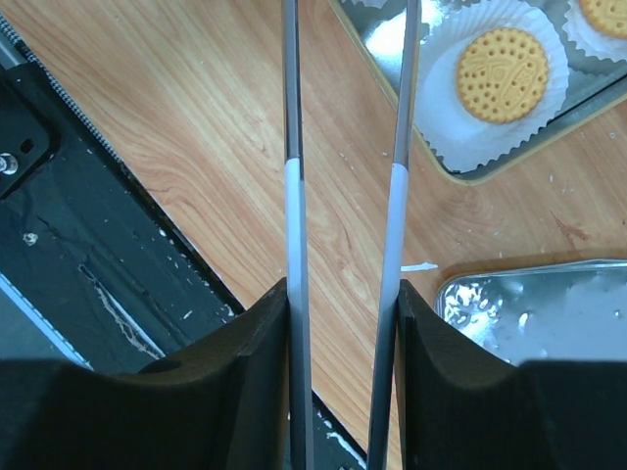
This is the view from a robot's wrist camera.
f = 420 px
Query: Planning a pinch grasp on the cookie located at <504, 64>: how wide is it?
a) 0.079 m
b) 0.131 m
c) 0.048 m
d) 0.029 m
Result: c
